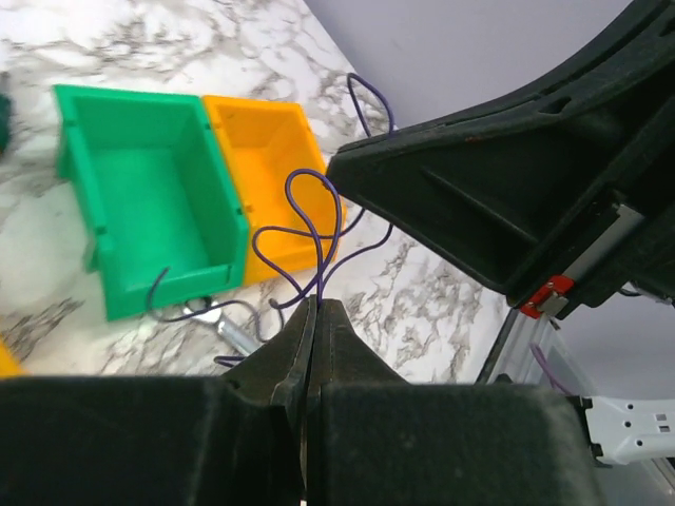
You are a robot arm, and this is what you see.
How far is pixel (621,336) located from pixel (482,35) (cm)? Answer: 54.5 centimetres
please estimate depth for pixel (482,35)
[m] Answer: 0.594 metres
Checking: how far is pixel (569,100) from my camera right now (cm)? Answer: 12.4 centimetres
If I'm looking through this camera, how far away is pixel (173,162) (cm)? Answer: 43.1 centimetres
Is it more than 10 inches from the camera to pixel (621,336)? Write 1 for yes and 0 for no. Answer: 1
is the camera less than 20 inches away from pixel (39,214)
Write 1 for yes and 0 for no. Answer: 1
